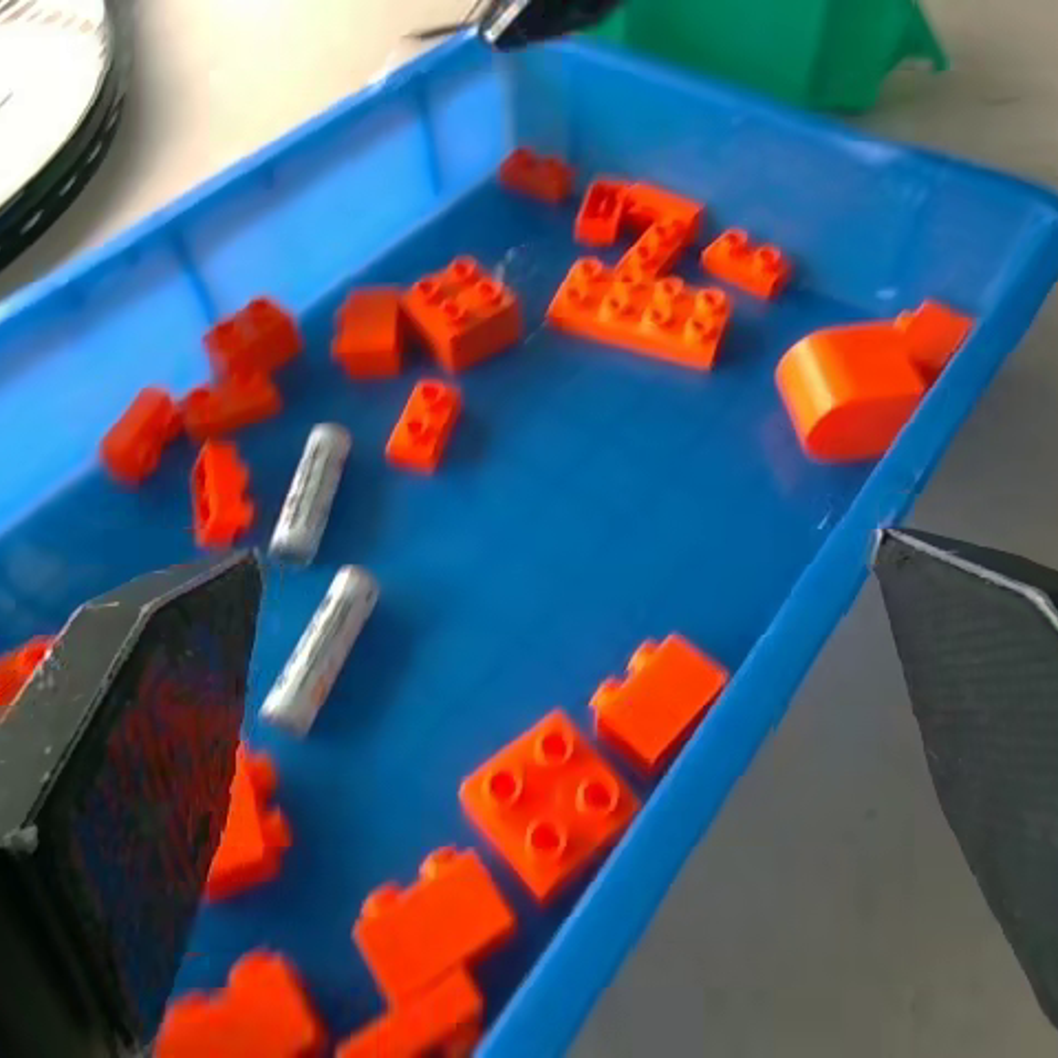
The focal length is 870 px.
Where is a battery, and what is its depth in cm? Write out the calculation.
Location: (307, 677)
Edges: (281, 725), (366, 571)
Span in pixels = sqrt((366 - 281)**2 + (725 - 571)**2) = 176 px
True span ~ 4.4 cm
Depth = focal length * true span / span in pixels = 870 * 4.4 / 176 = 21.8 cm
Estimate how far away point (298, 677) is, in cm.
21.3
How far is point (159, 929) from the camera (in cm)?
7.0
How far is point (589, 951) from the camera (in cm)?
14.3
